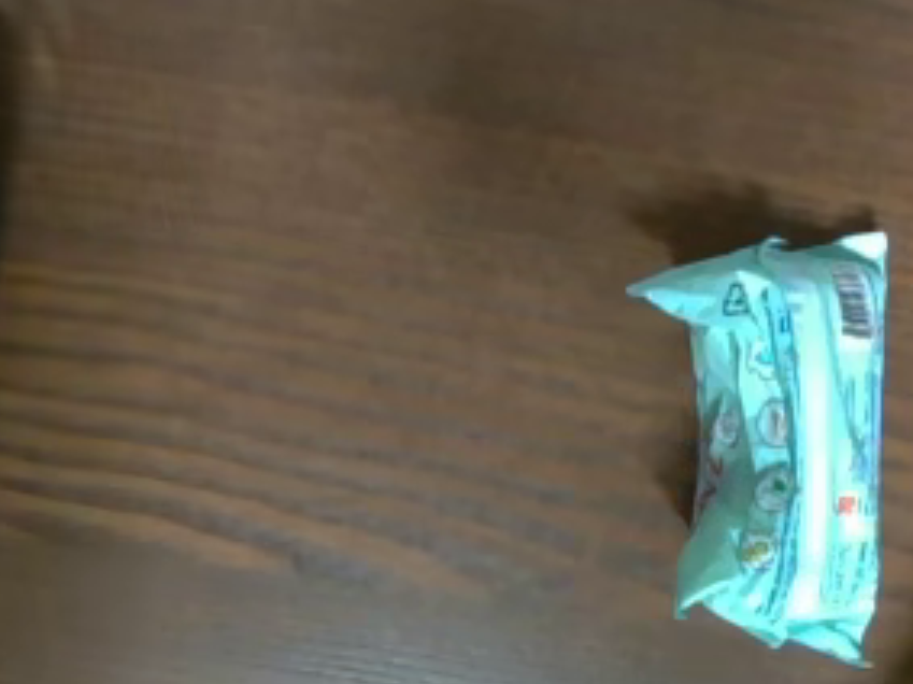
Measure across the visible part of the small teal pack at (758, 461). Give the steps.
True size ~ 10.6 cm
Edge pixels: (758, 246), (758, 633)
Apparent size = 633 - 246 = 387 px
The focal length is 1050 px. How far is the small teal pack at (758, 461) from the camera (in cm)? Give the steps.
Depth = focal length * true size / apparent size = 1050 * 10.6 / 387 = 28.8 cm
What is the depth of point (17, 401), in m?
0.309
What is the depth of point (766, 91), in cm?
32.8
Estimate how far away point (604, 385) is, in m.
0.320
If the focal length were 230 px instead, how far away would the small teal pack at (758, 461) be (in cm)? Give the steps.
Depth = focal length * true size / apparent size = 230 * 10.6 / 387 = 6.3 cm
